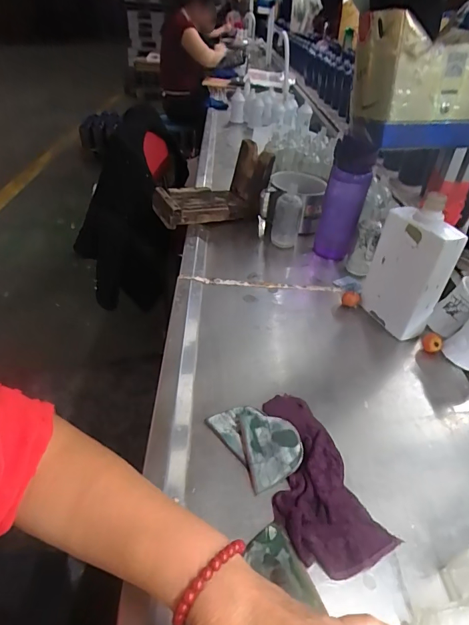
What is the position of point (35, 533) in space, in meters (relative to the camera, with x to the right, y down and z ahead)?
(-0.153, 0.169, 0.304)

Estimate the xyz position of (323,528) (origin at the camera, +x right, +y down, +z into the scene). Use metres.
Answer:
(0.081, 0.197, 0.362)

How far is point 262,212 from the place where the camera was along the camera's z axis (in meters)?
0.878

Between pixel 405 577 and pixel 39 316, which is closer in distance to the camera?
pixel 405 577

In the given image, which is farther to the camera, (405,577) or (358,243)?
(358,243)

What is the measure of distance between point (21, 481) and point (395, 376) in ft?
1.523

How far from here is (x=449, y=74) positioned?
0.451m

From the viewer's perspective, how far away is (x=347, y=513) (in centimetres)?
37.6

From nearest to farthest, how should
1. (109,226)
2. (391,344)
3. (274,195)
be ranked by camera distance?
(391,344), (274,195), (109,226)

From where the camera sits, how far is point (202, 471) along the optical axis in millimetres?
410

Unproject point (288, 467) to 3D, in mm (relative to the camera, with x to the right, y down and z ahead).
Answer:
(56, 159, 407)

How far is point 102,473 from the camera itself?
0.999 feet

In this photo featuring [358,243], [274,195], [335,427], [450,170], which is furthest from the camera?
[274,195]

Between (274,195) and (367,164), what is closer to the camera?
(367,164)

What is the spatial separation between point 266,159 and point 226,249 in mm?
211

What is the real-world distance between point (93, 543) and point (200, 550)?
80 millimetres

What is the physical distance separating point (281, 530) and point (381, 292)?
1.303 ft

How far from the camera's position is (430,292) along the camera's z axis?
1.854 ft

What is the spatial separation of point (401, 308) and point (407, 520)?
0.993 feet

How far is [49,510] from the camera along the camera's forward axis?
297mm

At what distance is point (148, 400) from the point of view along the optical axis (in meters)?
1.229

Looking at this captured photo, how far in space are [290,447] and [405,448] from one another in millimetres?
145

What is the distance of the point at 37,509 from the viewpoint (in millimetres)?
300
